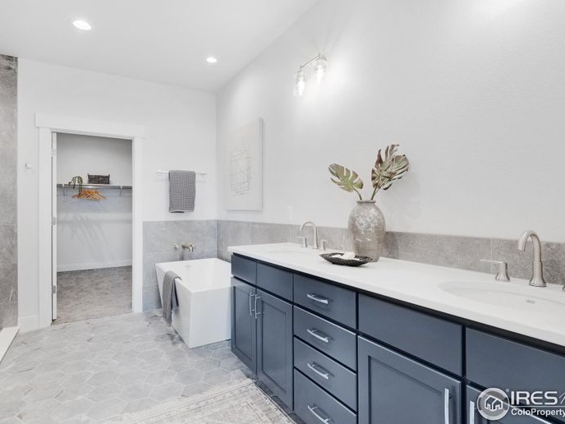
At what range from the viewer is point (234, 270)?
226 centimetres

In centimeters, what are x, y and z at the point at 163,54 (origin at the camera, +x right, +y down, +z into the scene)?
(-122, -160, 300)

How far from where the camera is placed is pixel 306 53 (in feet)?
7.94

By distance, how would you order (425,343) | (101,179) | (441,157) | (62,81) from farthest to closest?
(101,179) → (62,81) → (441,157) → (425,343)

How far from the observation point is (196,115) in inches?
154

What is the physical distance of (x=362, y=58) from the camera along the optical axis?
193 centimetres

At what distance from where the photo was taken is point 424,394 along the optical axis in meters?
0.99

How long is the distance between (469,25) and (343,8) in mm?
970

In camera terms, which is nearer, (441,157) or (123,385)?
(441,157)

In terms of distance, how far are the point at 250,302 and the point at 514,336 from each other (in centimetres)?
149

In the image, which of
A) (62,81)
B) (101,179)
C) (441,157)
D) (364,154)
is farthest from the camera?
(101,179)

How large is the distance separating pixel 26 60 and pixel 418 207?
3921mm

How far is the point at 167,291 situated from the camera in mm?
2880

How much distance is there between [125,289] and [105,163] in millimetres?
2594

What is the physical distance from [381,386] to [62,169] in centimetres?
604

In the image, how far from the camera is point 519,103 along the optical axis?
4.06 feet

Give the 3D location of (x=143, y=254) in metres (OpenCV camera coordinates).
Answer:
(-1.67, 0.50, 3.54)

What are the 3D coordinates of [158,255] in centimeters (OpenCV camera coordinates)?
(-153, 52, 364)

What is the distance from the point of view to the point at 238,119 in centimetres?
345

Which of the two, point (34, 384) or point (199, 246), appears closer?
point (34, 384)

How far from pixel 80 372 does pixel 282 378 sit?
1.60 m

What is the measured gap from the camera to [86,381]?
81.4 inches

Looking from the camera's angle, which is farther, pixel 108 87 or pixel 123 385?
pixel 108 87
